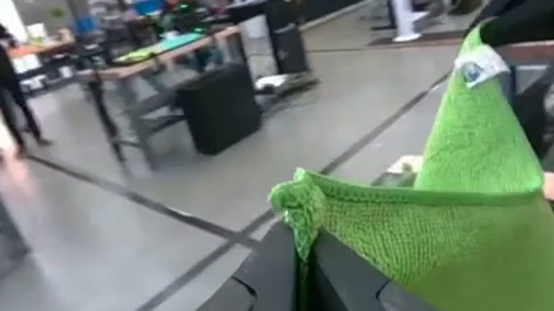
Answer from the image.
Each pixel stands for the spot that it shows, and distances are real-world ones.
distance the spot at pixel x=172, y=132 to the spot at pixel x=199, y=270: 8.7 feet.
measured depth of the spot at pixel x=30, y=11: 15.5 feet.
depth order the spot at pixel x=199, y=270 vs the spot at pixel x=172, y=132 - farther: The spot at pixel x=172, y=132.
the spot at pixel x=229, y=48 camera depth: 14.9 feet.
the spot at pixel x=268, y=136 depth value: 13.6 feet.
distance from the spot at pixel x=244, y=137 to the spot at pixel x=30, y=11: 9.1 feet.
the spot at pixel x=244, y=137 depth value: 14.0 feet.
